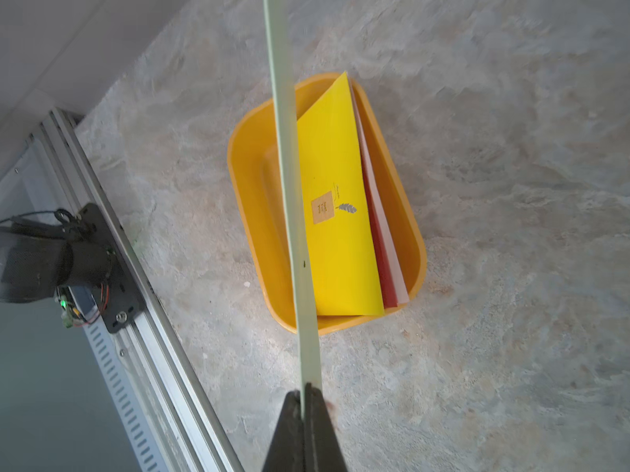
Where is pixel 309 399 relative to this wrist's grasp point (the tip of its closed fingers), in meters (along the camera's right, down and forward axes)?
(0.003, -0.007, -0.012)

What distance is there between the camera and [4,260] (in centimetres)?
27.4

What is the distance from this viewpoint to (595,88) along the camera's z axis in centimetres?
30.0

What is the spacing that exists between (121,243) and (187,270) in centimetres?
13.6

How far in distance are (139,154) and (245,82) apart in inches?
8.34

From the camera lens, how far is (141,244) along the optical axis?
0.408m

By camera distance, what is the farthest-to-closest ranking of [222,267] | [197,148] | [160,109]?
[160,109]
[197,148]
[222,267]

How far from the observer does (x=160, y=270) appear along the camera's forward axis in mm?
392

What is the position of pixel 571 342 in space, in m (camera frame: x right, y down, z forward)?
(0.251, 0.098, 0.270)

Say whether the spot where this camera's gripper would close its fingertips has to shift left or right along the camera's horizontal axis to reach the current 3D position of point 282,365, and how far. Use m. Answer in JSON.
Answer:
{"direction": "left", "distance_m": 0.038}

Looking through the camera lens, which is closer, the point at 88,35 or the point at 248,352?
the point at 248,352

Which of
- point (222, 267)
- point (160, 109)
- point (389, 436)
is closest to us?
point (389, 436)

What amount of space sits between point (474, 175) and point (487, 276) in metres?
0.106

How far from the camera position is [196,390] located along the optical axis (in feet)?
1.155

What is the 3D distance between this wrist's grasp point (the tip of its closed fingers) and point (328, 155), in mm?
241

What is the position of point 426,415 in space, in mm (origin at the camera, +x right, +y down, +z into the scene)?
(121, 184, 288)

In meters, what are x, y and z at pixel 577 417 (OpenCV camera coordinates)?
(0.250, 0.162, 0.260)

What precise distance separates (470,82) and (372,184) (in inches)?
7.39

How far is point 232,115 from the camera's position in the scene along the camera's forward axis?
1.318 feet

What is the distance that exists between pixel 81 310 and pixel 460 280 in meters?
0.544

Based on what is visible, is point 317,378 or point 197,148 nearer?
point 317,378

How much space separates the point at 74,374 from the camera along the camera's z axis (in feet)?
1.298

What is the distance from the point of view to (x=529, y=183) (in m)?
0.299

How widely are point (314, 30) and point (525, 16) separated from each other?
25.0cm

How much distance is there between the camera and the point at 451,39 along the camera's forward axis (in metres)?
0.343

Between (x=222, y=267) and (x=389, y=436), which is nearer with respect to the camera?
(x=389, y=436)

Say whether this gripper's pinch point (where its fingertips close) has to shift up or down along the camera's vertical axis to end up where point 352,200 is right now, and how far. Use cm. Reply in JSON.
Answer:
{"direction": "up", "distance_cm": 8.7}
